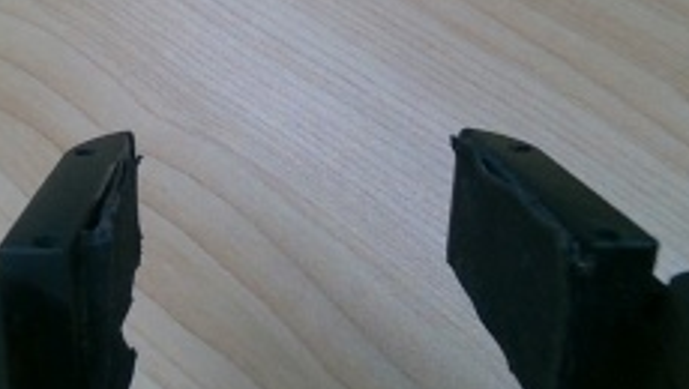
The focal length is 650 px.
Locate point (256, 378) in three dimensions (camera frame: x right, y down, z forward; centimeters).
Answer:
(-2.2, 4.5, 16.3)

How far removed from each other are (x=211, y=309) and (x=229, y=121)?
0.06m

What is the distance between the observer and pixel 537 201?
8.3cm

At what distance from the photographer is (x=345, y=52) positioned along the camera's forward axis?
200mm

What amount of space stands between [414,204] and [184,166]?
6.5cm

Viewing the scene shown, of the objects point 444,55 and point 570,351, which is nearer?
point 570,351

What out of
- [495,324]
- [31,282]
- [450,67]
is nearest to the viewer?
[31,282]

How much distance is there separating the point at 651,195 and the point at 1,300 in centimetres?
16.6

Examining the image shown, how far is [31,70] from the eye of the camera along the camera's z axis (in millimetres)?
196

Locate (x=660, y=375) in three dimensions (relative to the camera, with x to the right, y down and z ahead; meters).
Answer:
(0.031, 0.018, 0.073)

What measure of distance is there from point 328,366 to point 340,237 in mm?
33

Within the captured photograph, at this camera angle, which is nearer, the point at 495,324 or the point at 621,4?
the point at 495,324

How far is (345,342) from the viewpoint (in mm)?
167

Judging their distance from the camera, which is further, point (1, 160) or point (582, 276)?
point (1, 160)

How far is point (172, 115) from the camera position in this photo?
0.625 ft

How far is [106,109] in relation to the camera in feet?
0.62

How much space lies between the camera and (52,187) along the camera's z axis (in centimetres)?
8.1

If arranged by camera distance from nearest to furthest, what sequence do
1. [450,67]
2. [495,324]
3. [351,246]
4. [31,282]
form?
1. [31,282]
2. [495,324]
3. [351,246]
4. [450,67]

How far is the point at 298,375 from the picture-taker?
16.3cm

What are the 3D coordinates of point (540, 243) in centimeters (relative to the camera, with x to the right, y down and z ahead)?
(2.2, 0.5, 8.1)

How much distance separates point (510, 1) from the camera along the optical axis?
208 mm

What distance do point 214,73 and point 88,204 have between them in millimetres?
126
